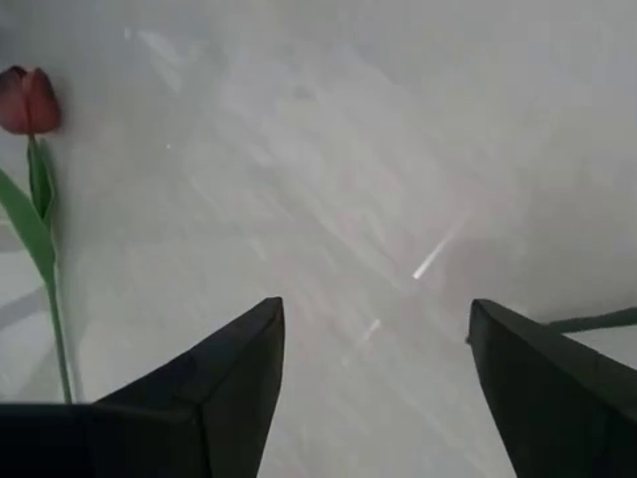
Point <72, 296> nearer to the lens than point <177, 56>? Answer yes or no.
No
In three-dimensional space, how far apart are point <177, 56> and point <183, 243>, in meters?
0.113
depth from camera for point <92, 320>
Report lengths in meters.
0.317
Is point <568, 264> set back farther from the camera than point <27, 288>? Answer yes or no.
No
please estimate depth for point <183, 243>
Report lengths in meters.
0.267
